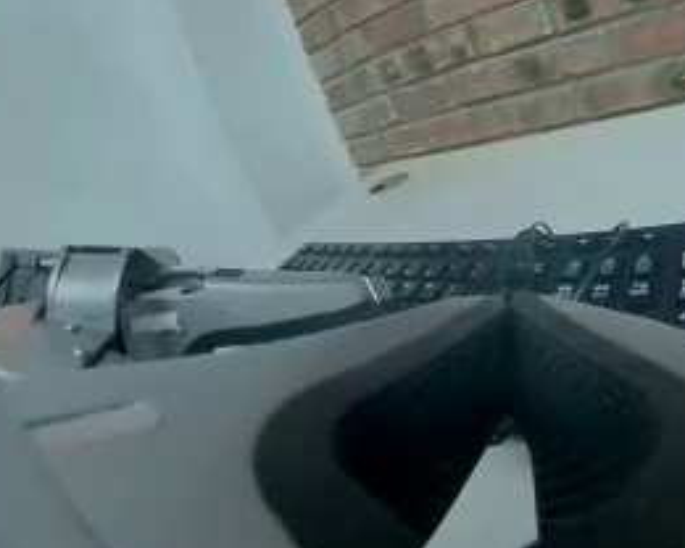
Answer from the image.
Depth of the point at (594, 196) from the viewer? Measure in mm. Just the number. 306
In terms of depth, which comes first from the camera: the point at (504, 138) or the point at (462, 235)? point at (462, 235)
Which one is less deep in the scene, the point at (314, 172) or the point at (580, 1)? point at (580, 1)
Range to the point at (533, 183)? Measure in mm. Just the number. 393
How far does the point at (615, 125) lie from the point of view of this shot? Measure in mm. Just the number. 385
